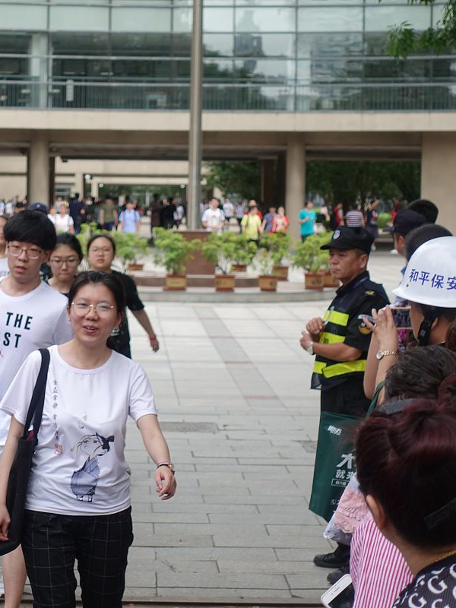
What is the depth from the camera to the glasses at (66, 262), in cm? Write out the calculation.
Edge pixels: (49, 261), (80, 262)
Physical size across the line of sight ≈ 15.9 cm
Apparent size = √((80 − 49)² + (262 − 261)²) = 31 px
Focal length ≈ 1770 px
Depth = focal length × physical size ÷ apparent size = 1770 × 15.9 ÷ 31 = 907.8 cm
